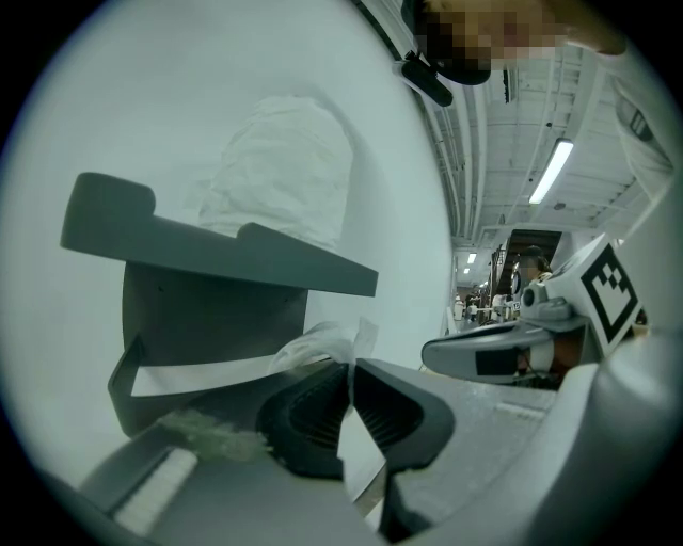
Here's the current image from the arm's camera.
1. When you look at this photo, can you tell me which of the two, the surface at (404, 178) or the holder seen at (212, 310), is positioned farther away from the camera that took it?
The surface at (404, 178) sits farther back.
